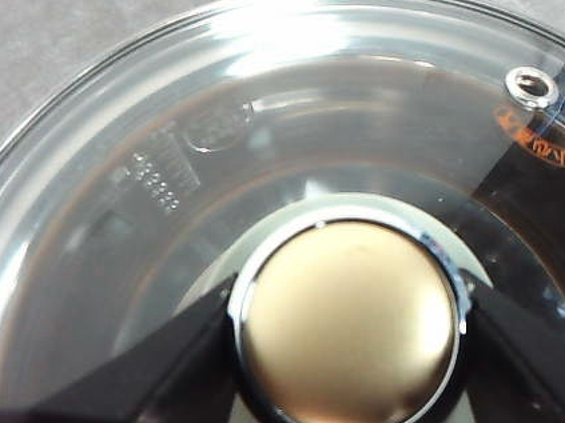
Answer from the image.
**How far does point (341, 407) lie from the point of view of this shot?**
0.110 m

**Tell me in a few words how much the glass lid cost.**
Can't tell from the photo.

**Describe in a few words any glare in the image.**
Bright white glare near the top edge.

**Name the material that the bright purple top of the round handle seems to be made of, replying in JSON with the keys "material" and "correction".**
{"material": "looks like metal, possibly metallic-finished plastic", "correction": "The top of the round handle is gold-coloured, not bright purple."}

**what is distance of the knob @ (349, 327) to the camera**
0.114 m

